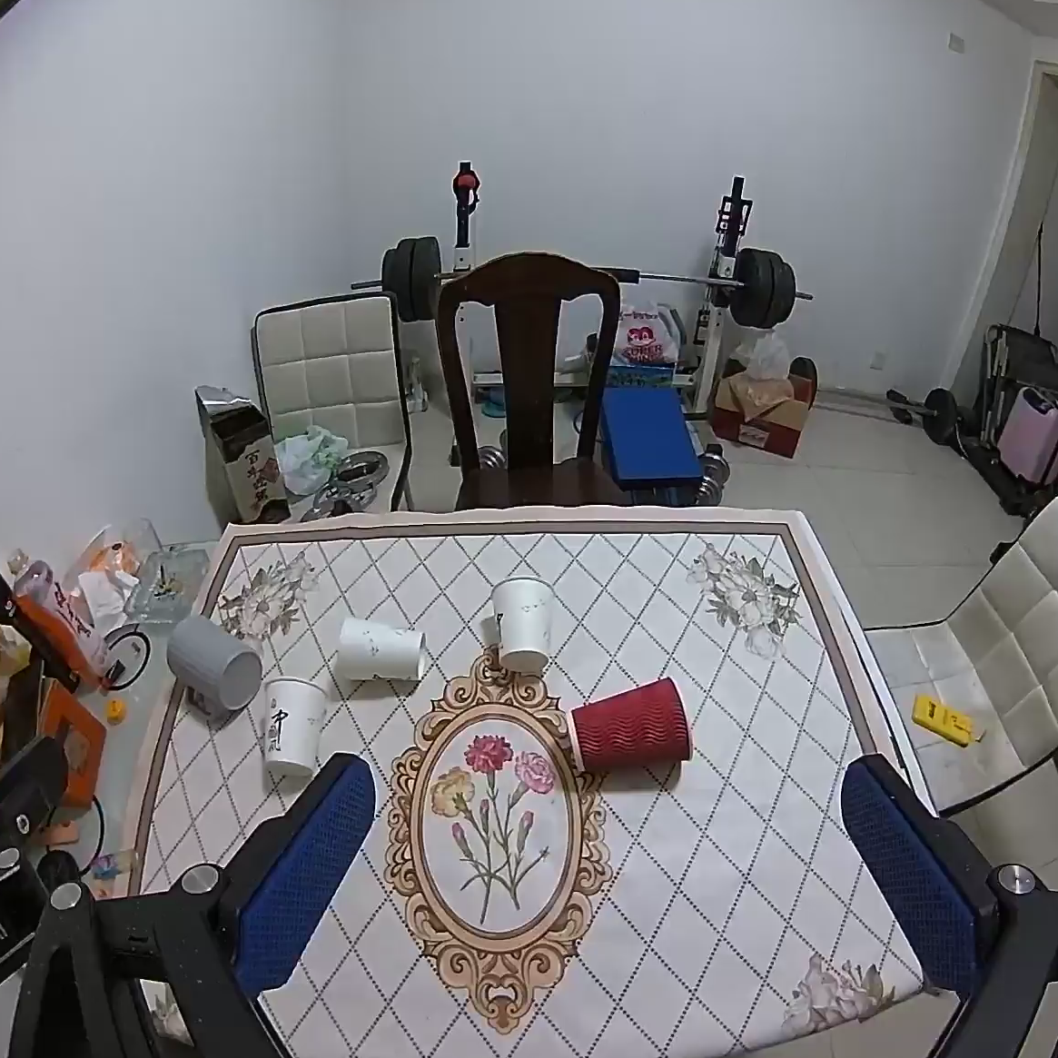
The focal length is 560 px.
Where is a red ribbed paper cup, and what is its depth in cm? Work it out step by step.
Pixel: (635, 728)
Endpoints: (571, 734), (685, 718)
Size in the image = sqrt((685 - 571)**2 + (734 - 718)**2) = 115 px
True size ~ 10.8 cm
Distance = focal length * true size / size in the image = 560 * 10.8 / 115 = 52.6 cm
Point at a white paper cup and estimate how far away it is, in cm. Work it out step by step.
Pixel: (523, 601)
Endpoints: (521, 578), (525, 674)
Size in the image = sqrt((525 - 521)**2 + (674 - 578)**2) = 96 px
True size ~ 10.6 cm
Distance = focal length * true size / size in the image = 560 * 10.6 / 96 = 61.8 cm
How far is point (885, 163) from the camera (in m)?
1.671
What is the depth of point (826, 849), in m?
0.509
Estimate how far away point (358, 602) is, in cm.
66.7
